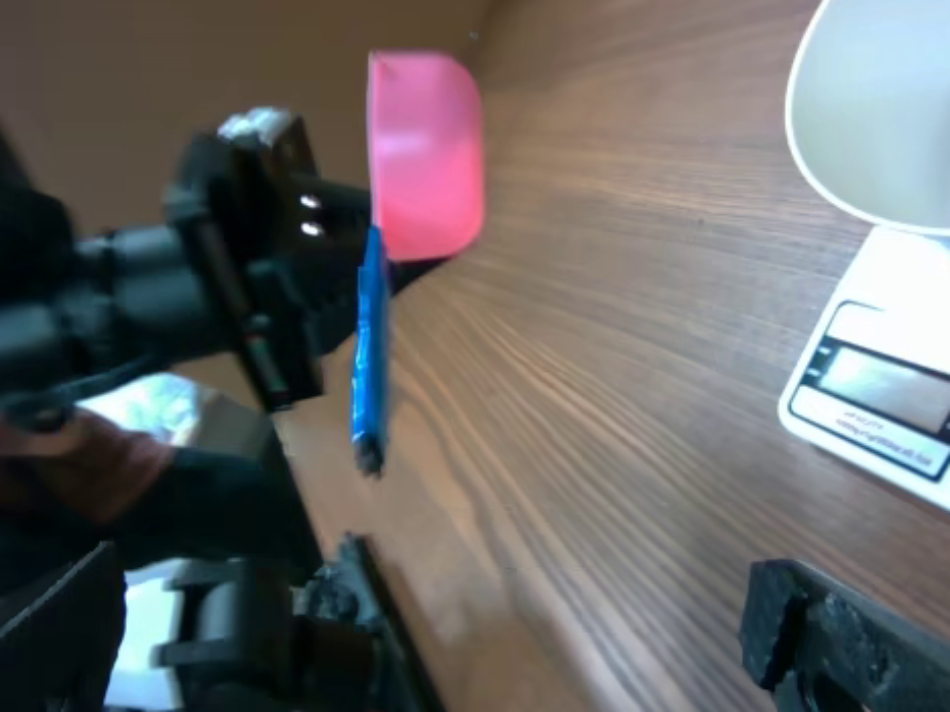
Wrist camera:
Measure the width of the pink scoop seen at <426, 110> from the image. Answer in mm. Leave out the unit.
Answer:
37
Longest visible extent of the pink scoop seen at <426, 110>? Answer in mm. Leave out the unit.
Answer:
67
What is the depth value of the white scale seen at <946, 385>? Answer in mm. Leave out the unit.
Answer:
241
